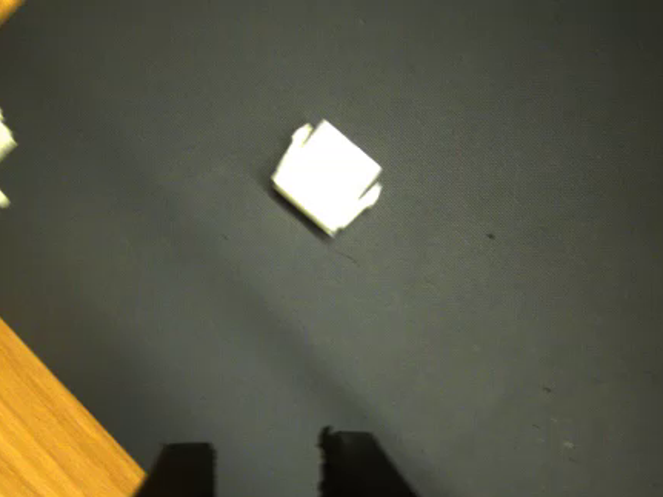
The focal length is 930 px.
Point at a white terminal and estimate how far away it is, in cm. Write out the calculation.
Position in the image: (326, 176)
Edges: (291, 146), (363, 208)
Apparent size = sqrt((363 - 291)**2 + (208 - 146)**2) = 95 px
Physical size ~ 2.7 cm
Depth = focal length * physical size / apparent size = 930 * 2.7 / 95 = 26.4 cm
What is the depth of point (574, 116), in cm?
26.3
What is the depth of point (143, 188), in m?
0.267
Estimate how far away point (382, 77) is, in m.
0.266
